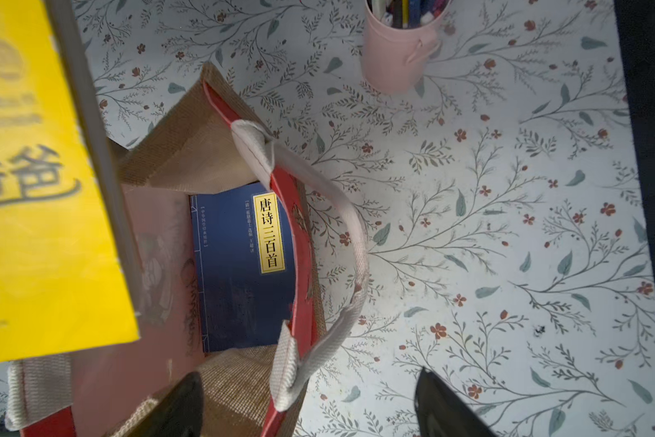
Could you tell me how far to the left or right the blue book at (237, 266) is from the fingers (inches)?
4.0 inches left

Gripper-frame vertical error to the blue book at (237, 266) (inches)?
4.4 inches down

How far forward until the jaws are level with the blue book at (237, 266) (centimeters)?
23.8 centimeters

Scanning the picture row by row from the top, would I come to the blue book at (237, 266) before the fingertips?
yes

